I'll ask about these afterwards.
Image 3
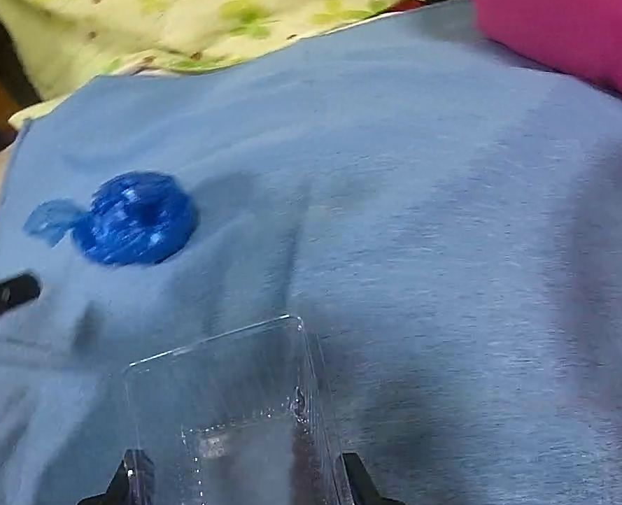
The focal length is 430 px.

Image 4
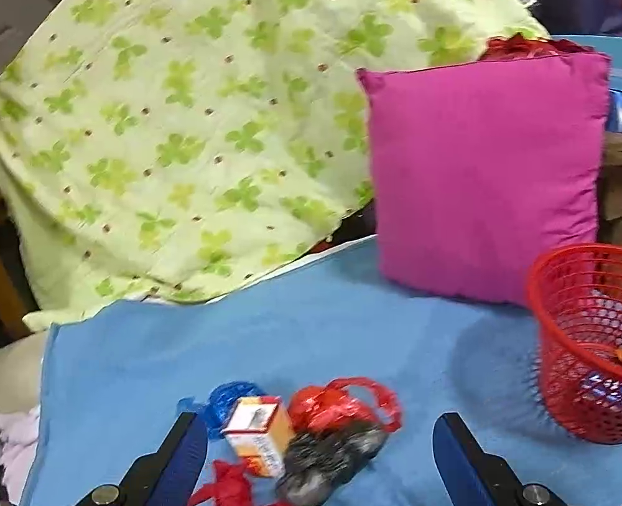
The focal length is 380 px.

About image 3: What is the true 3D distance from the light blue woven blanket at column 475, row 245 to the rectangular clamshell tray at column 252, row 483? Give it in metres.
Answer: around 0.150 meters
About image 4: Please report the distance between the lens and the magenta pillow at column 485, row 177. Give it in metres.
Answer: around 0.455 meters
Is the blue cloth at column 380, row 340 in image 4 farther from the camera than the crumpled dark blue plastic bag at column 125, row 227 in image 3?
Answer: yes
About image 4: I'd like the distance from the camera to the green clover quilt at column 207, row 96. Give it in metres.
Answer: around 0.977 meters
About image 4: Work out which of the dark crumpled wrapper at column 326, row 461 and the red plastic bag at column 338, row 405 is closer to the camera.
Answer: the dark crumpled wrapper
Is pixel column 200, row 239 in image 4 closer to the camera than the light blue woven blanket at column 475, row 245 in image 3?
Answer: no
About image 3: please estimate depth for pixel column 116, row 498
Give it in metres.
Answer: around 0.080 meters
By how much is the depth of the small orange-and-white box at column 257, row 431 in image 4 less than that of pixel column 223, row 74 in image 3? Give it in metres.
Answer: 0.249 meters
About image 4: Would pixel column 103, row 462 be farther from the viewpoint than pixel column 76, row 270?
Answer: no
